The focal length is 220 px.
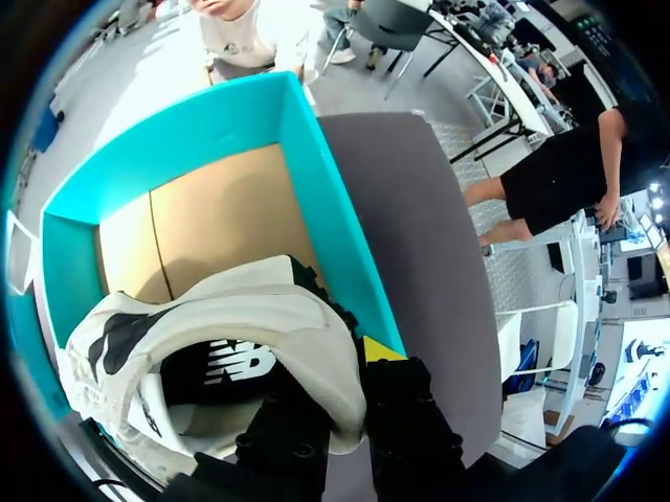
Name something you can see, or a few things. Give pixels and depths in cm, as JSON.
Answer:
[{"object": "teal shoebox", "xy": [324, 209], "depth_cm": 19.7}, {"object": "grey shoe", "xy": [210, 336], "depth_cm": 6.5}]

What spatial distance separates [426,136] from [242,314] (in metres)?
0.458

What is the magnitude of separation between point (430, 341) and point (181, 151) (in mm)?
460

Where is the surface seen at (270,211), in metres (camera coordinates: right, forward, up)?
(-0.103, 0.270, 0.059)

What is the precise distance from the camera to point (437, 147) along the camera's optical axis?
0.391m

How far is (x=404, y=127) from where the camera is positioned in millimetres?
370

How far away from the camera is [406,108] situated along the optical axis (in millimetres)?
1419

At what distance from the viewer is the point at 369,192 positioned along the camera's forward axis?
0.329 metres

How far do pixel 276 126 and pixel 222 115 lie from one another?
0.081m

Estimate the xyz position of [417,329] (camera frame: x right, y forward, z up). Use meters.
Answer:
(0.108, 0.330, -0.117)

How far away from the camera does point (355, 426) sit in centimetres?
6.3

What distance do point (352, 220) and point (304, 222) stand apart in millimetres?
138

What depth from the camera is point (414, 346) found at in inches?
12.78

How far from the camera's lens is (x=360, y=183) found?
326 millimetres

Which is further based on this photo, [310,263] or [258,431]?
[310,263]

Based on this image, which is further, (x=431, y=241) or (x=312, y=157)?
(x=431, y=241)

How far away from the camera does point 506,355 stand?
36.38 inches

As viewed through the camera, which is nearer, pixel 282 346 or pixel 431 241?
pixel 282 346
